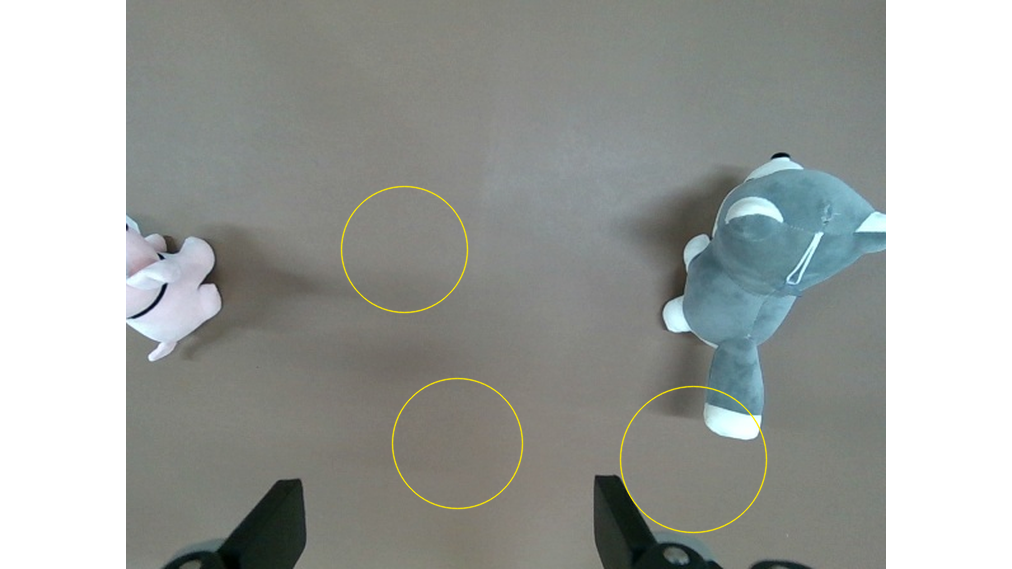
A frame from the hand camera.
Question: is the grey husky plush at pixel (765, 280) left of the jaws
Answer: no

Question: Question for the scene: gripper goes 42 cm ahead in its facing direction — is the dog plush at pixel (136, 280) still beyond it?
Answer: no

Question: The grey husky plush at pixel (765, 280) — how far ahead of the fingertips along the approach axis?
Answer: ~27.3 cm

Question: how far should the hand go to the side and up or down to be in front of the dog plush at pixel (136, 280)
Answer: left: 29.4 cm / up: 5.2 cm

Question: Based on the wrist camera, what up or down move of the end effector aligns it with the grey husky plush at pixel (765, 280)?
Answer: up: 5.2 cm

